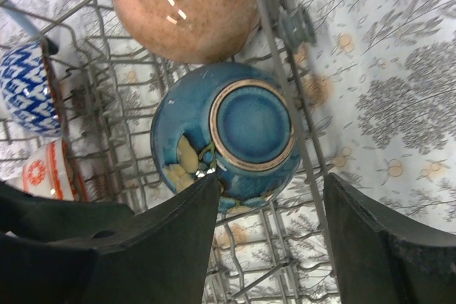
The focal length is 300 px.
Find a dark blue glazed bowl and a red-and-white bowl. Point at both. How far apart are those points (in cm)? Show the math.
Dark blue glazed bowl: at (229, 130), depth: about 18.6 cm
Red-and-white bowl: at (48, 174), depth: about 29.1 cm
Gap across the image: about 20.0 cm
Depth gap = 29.1 - 18.6 = 10.5 cm
Straight-line distance = sqrt(gap across the image^2 + depth gap^2) = sqrt(20.0^2 + 10.5^2) = 22.6 cm
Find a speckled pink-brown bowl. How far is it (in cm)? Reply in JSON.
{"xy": [184, 14], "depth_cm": 20.7}
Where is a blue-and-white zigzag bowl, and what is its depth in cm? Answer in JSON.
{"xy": [24, 95], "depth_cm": 29.6}
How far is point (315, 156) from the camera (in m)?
0.275
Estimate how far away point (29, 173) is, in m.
0.293
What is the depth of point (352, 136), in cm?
26.1
